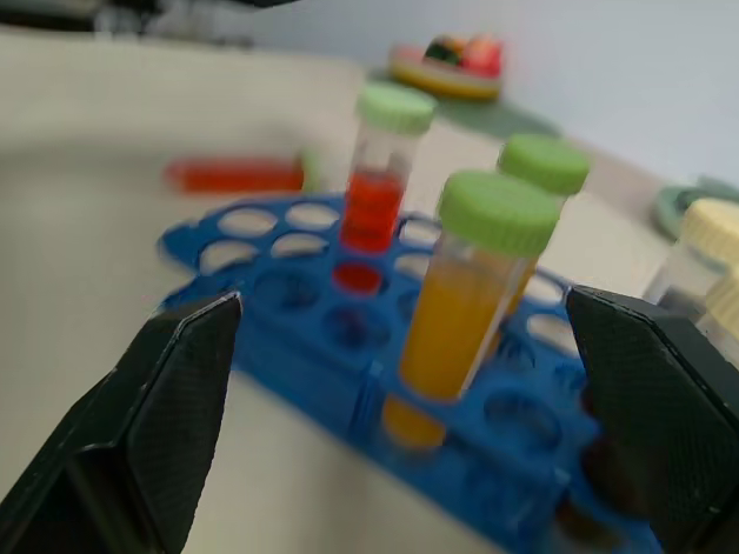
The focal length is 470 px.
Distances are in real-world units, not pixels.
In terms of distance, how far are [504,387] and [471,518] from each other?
0.167ft

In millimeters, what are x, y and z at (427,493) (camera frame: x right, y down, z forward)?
(23, 84, 182)

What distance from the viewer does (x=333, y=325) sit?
19.5 cm

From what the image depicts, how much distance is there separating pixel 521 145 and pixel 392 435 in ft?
0.410

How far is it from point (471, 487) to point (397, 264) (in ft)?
0.354

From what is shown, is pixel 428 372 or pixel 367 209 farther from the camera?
pixel 367 209

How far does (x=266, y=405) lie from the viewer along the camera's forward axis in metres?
0.205

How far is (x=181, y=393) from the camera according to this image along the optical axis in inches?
2.72

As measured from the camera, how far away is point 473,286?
0.141 metres

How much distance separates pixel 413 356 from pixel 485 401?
0.033m

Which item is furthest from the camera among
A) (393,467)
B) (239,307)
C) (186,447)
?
(393,467)

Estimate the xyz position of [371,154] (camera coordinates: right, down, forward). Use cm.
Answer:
(0.1, -5.4, 20.7)

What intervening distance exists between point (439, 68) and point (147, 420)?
0.750 metres

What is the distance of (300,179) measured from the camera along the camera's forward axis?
0.366 metres

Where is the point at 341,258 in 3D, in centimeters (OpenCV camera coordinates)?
(-1.3, -0.9, 23.1)

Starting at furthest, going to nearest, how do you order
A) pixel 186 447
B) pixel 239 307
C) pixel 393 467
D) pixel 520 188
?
pixel 393 467
pixel 520 188
pixel 239 307
pixel 186 447

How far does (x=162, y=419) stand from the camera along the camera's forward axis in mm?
64

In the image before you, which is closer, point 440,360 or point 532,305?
point 440,360

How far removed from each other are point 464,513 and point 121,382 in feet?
0.506

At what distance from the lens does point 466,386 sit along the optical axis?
168 millimetres

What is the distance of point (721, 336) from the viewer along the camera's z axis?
0.117 m

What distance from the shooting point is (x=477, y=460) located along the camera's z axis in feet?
0.566

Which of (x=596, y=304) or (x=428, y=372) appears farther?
(x=428, y=372)
